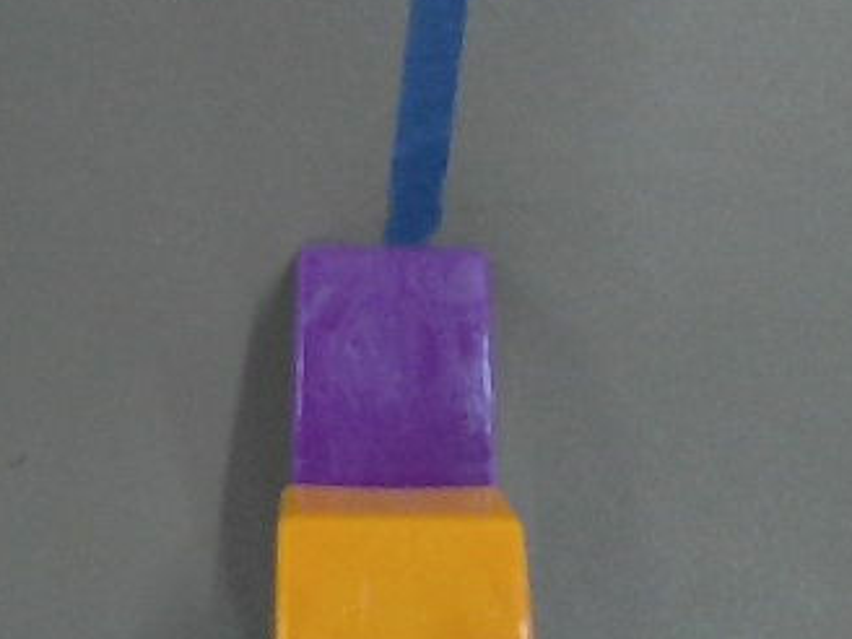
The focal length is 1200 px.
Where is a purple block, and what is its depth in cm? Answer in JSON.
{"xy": [390, 320], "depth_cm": 19.0}
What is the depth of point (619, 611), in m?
0.215
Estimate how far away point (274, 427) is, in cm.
21.5
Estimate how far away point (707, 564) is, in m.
0.214
